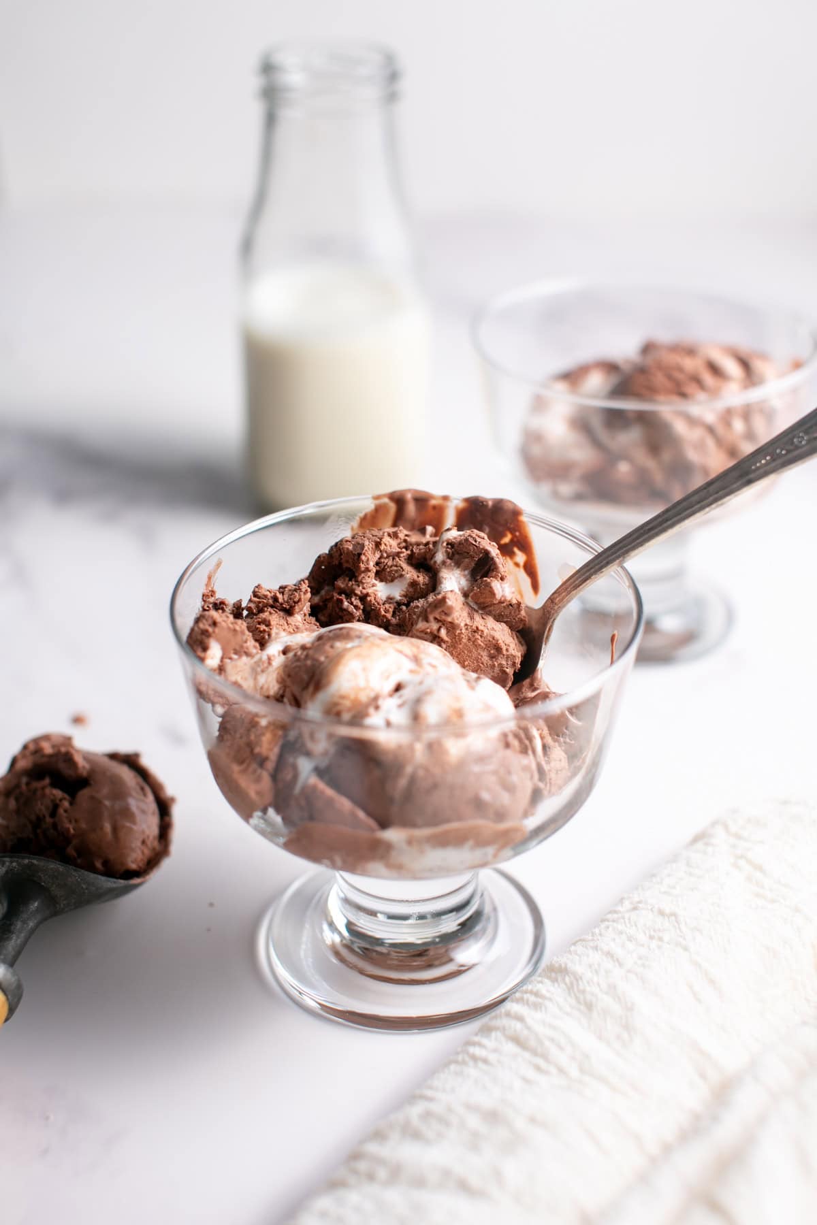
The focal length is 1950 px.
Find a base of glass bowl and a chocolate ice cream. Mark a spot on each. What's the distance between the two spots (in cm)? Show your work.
Base of glass bowl: pixel (403, 946), depth ≈ 46.2 cm
Chocolate ice cream: pixel (386, 693), depth ≈ 41.0 cm
Difference across the image ≈ 6.2 cm
Depth difference = 46.2 − 41.0 = 5.2 cm
Straight-line distance = √(difference across the image² + depth difference²) = √(6.2² + 5.2²) = 8.1 cm
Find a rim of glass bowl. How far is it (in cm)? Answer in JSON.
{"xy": [409, 729], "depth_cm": 39.7}
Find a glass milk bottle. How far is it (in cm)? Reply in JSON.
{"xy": [331, 287], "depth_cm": 66.1}
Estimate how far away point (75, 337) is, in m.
0.806
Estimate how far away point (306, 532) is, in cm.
46.4
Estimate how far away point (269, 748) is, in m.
0.403
